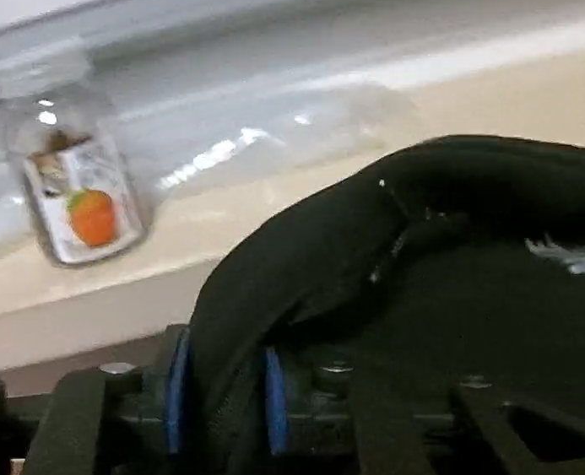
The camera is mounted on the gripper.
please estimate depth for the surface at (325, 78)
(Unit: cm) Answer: 34.8cm
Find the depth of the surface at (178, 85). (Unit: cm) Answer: 31.8cm
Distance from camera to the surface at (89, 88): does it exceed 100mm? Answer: yes
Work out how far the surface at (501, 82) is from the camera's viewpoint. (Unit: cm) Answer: 35.9cm
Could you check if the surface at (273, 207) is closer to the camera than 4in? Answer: no
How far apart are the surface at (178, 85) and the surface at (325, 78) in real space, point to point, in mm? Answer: 85mm
